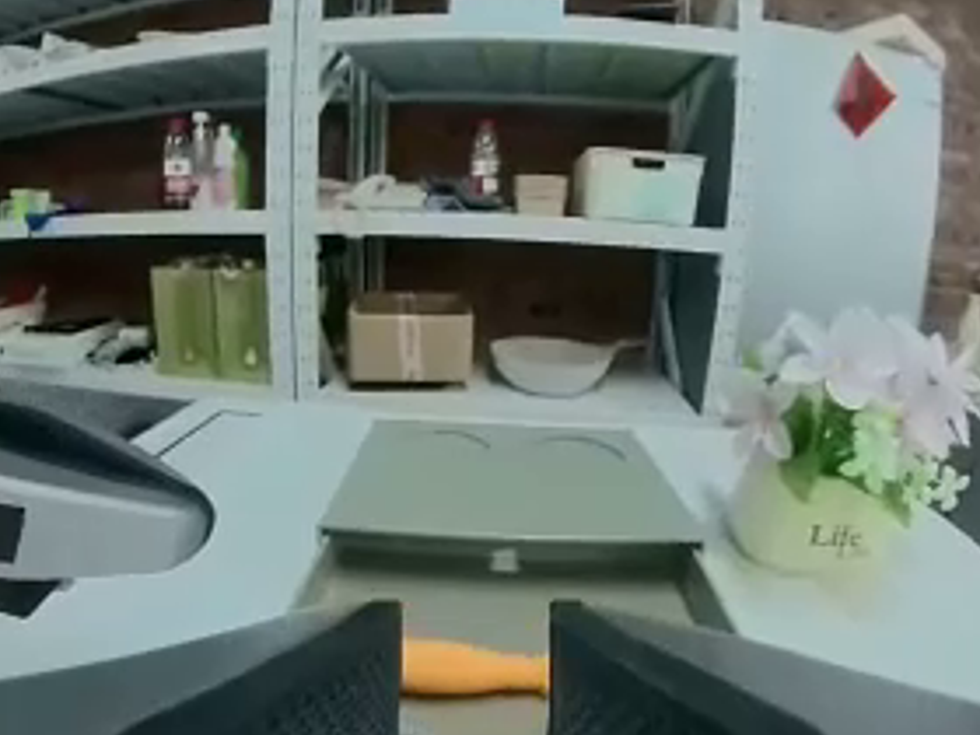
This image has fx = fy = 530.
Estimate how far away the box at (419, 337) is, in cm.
117.8
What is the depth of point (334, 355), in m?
1.383
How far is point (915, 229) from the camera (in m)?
1.032
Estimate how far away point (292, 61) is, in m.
1.046
